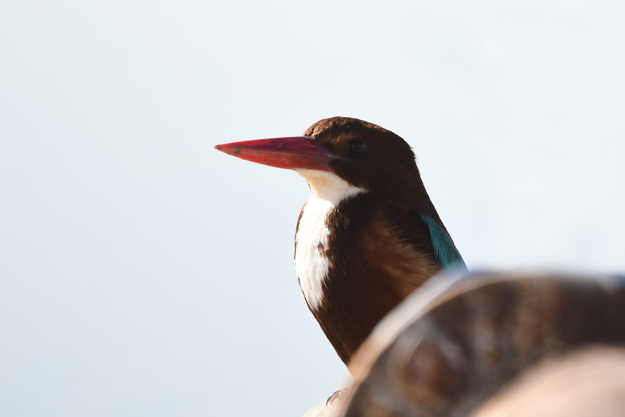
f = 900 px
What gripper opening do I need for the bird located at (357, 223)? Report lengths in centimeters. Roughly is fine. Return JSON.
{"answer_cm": 7}
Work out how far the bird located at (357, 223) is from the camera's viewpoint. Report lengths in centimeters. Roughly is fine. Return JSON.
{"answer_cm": 44}
